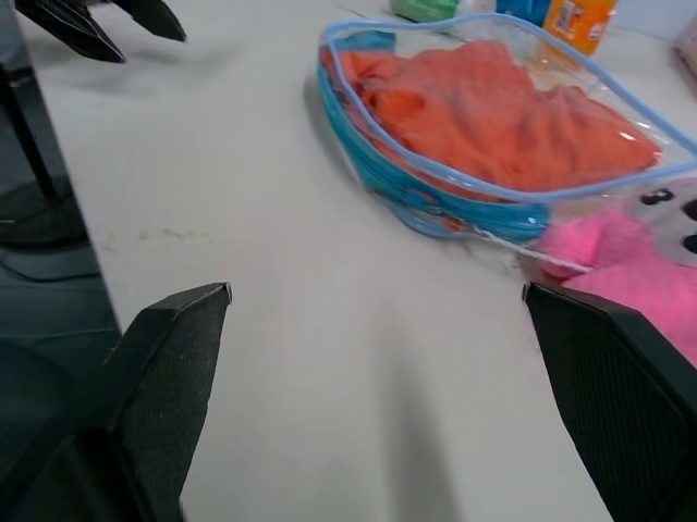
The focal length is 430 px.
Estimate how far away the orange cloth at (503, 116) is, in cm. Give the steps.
Actual span ≈ 21.1 cm
Edges: (348, 51), (634, 171)
Apparent span = √((634 - 348)² + (171 - 51)²) = 310 px
Distance from the camera = focal length · actual span / apparent span = 430 · 21.1 / 310 = 29.3 cm
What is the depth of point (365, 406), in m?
0.15
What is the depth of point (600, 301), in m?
0.08
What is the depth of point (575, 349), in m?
0.08
